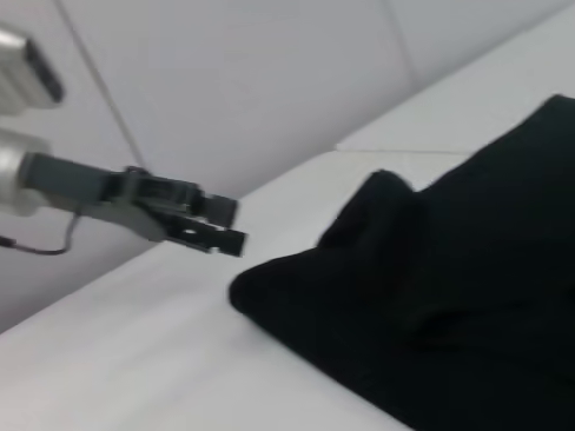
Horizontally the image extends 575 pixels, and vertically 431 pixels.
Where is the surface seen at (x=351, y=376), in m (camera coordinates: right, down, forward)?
(0.036, 0.090, 0.400)

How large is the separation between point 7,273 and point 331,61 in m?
0.474

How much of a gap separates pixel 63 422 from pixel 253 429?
0.562 ft

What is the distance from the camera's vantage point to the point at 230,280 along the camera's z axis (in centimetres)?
61.3

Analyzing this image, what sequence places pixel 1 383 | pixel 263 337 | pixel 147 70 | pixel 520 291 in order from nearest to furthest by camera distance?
pixel 520 291
pixel 263 337
pixel 1 383
pixel 147 70

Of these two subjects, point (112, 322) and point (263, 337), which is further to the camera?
point (112, 322)

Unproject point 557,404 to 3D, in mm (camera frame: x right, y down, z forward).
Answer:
(119, 83, 315)

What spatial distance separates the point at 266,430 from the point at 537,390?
5.62 inches

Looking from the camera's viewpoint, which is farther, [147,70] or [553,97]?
[147,70]

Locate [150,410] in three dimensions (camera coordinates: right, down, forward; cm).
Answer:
(-8.7, 12.4, 46.0)

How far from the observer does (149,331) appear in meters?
0.581

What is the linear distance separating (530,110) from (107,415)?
19.31 inches

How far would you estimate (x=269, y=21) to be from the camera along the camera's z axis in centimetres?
89.4

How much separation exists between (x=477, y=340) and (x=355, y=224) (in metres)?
0.188

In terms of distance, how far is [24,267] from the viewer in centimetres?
80.3

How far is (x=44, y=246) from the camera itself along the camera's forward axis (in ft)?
2.656

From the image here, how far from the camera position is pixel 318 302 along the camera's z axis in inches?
19.28

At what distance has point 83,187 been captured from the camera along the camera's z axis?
0.492m

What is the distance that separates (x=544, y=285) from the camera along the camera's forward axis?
0.406 meters

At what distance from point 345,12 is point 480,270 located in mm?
577

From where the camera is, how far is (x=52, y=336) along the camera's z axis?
0.661m

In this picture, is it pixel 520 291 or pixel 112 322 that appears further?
pixel 112 322

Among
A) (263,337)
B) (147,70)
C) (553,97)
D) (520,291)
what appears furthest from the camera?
(147,70)
